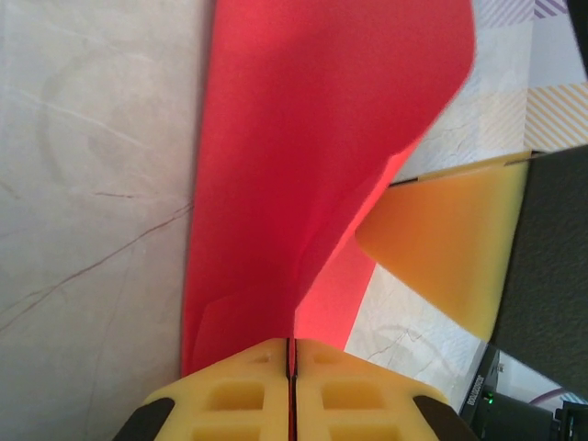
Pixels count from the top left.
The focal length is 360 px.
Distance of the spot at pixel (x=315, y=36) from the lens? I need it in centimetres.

9.1 centimetres

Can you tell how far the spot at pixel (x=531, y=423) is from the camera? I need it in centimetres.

33.0 centimetres

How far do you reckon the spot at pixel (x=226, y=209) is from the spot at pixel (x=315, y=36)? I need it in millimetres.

49 millimetres

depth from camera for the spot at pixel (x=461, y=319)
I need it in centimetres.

7.2 centimetres

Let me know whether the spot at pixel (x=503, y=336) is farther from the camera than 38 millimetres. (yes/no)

yes

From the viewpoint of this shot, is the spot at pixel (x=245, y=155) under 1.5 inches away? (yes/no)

no

